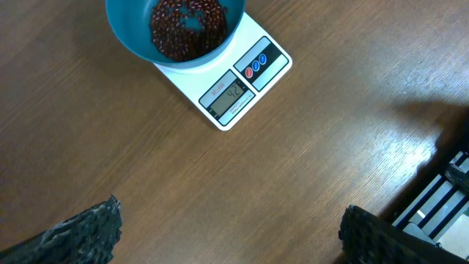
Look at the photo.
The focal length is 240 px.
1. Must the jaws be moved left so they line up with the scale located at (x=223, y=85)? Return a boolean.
True
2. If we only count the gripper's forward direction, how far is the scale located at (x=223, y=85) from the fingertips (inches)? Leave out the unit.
10.9
